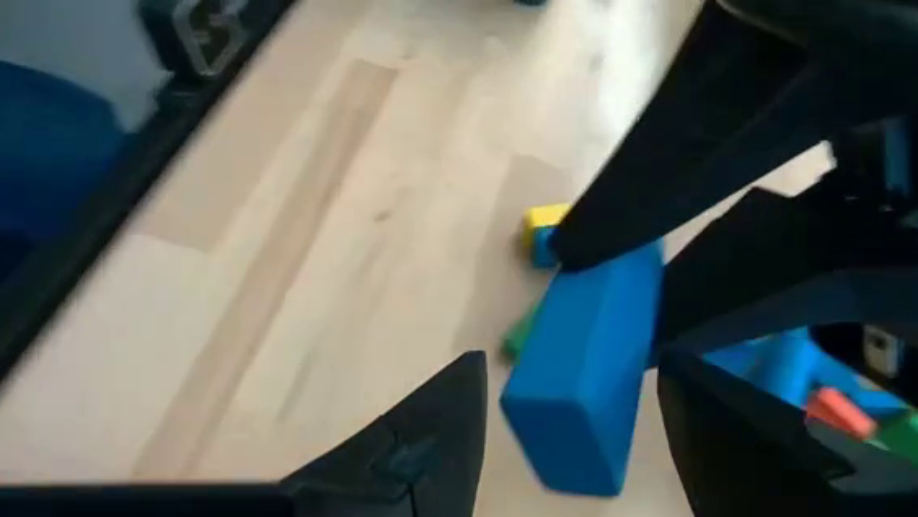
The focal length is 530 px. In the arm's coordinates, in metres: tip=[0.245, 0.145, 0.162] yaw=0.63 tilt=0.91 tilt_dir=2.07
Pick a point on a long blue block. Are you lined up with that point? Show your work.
Long blue block: pixel (569, 400)
Spot straight below the gripper: (569, 382)
Offset right in the image: about -0.007 m
Offset up in the image: about -0.012 m
Image right, in the arm's axes = (cos(yaw), sin(yaw)) = (cos(0.63), sin(0.63)) = (0.808, 0.589)
Image up, in the arm's axes = (-sin(yaw), cos(yaw)) = (-0.589, 0.808)
Move = offset right * image right + offset up * image up = -0.007 * (0.808, 0.589) + (-0.012) * (-0.589, 0.808) = (0.001, -0.014) m
Goal = tip + move = (0.245, 0.145) + (0.001, -0.014) = (0.246, 0.131) m
Distance to move = sqrt(0.001^2 + (-0.014)^2) = 0.014 m
Lined up (within 0.02 m)? 0.014 < 0.02, so yes
